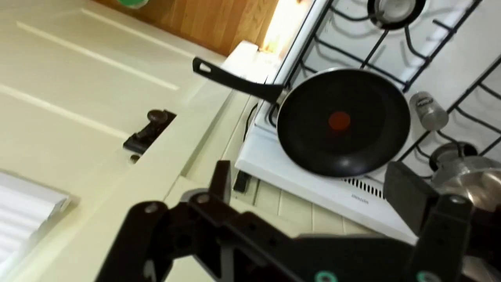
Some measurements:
If you stretched a string from the stove located at (x=462, y=66) straight to the frying pan located at (x=352, y=133), how long would it be? Roughly is fine.
Answer: 10 inches
Is the spice bottle farther from the camera than the frying pan, or is it the other way around?
Answer: The frying pan
gripper aperture needed for the spice bottle? Roughly is fine.
Answer: 2 inches
What is the direct line distance between the grates located at (x=428, y=59) and the spice bottle located at (x=429, y=111)? Roughly is fine.
Answer: 5 inches
